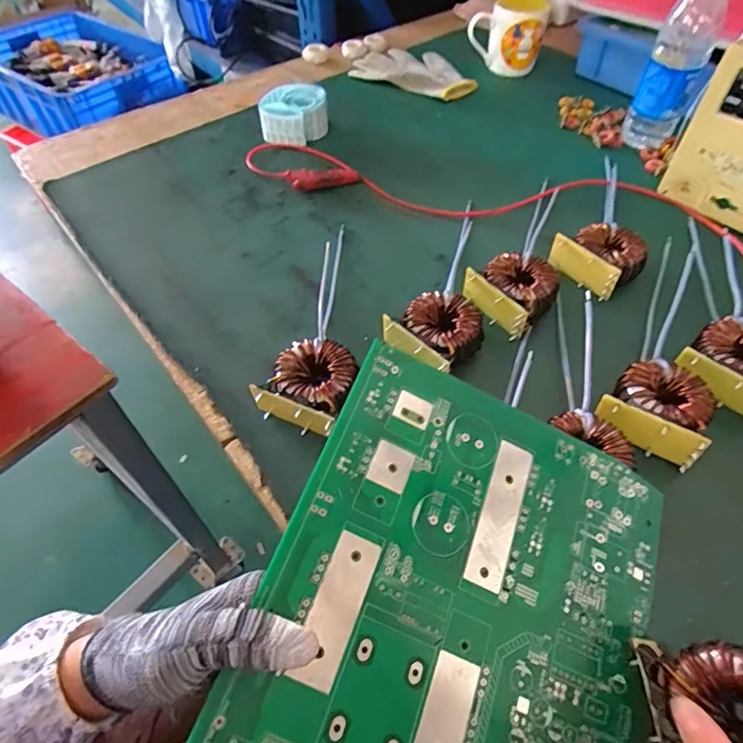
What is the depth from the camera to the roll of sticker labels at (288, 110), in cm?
68.8
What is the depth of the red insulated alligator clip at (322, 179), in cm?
61.0
